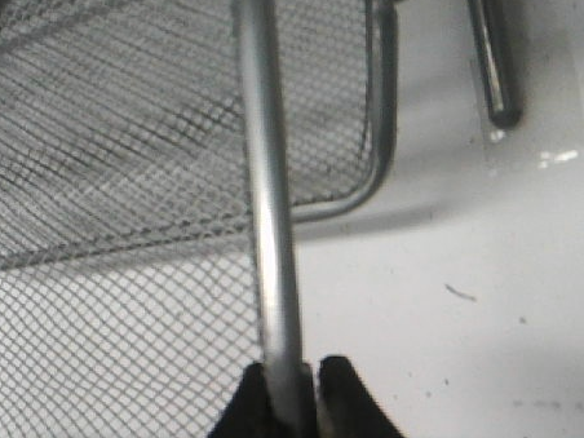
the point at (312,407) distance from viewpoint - 3.9 in
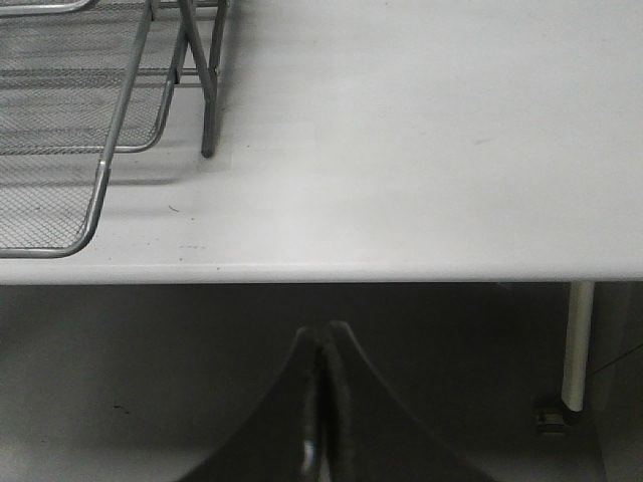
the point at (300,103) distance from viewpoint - 18.8 in
